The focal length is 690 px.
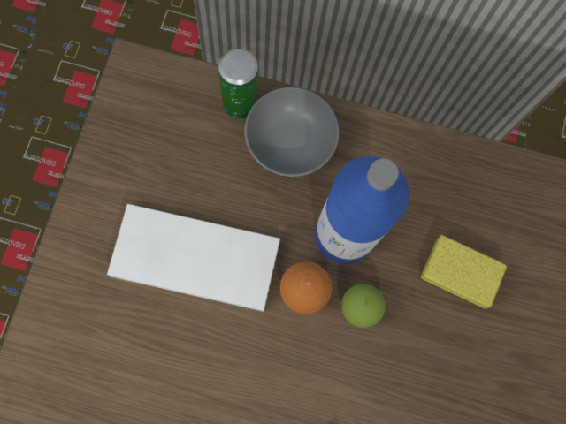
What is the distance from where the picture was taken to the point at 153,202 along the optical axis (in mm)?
1010

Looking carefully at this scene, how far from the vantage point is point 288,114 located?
3.431 ft

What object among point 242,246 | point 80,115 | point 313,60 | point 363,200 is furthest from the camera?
point 80,115

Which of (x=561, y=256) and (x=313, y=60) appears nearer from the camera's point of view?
(x=561, y=256)

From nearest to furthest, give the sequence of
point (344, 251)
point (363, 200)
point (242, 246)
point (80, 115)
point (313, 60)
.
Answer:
point (363, 200) < point (344, 251) < point (242, 246) < point (313, 60) < point (80, 115)

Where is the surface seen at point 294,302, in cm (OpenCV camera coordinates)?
(1.5, 12.3, 93.0)

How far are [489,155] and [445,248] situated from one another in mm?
176

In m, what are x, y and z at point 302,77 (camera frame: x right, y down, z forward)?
(0.050, -0.352, 1.788)

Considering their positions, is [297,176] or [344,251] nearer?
[344,251]

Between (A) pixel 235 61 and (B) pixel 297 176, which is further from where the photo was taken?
(B) pixel 297 176

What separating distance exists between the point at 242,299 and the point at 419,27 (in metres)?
0.761

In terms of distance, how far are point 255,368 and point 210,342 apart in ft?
0.241

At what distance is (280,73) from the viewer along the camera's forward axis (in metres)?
1.802

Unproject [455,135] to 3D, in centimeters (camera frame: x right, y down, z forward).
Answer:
(26.5, -11.8, 105.7)

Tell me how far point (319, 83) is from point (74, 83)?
738mm

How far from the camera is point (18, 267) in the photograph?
187.2 cm

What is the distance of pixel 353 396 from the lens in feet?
3.139

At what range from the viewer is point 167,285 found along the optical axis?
0.959 meters

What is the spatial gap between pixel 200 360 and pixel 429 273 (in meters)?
0.345

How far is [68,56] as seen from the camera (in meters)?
2.026

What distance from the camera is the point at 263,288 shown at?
964mm

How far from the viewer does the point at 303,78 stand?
179.1 cm

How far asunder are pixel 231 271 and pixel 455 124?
41.03 inches
